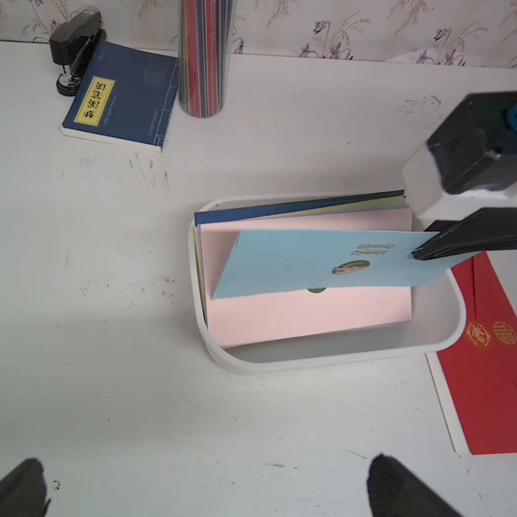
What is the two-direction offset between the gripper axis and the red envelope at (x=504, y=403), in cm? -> 28.8 cm right; 15.4 cm down
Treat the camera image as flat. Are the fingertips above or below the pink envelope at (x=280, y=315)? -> Below
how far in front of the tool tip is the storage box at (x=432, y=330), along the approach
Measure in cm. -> 19.9 cm
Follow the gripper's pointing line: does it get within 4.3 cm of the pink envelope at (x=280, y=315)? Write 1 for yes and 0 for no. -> 0
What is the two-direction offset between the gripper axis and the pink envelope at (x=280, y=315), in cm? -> 6.1 cm right; 7.1 cm down
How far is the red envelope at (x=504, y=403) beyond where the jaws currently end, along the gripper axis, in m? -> 0.179 m
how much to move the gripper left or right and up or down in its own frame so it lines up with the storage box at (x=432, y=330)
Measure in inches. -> 8.2 in right; 3.4 in down
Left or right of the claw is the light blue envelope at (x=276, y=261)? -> Right
